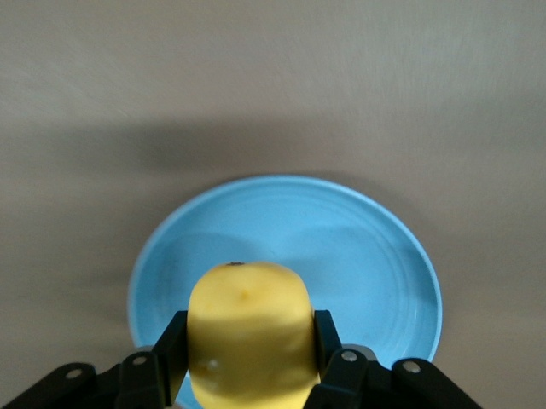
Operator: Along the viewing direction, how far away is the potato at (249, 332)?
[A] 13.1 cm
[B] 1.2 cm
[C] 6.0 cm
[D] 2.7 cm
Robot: A
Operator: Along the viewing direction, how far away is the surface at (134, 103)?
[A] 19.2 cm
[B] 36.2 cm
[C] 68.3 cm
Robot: A
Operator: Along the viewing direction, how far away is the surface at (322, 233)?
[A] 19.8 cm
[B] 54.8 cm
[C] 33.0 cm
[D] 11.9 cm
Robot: A
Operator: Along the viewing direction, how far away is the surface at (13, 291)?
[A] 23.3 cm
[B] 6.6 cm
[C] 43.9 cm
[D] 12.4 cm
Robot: A
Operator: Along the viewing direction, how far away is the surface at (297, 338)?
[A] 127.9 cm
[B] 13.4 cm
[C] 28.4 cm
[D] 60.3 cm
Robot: B
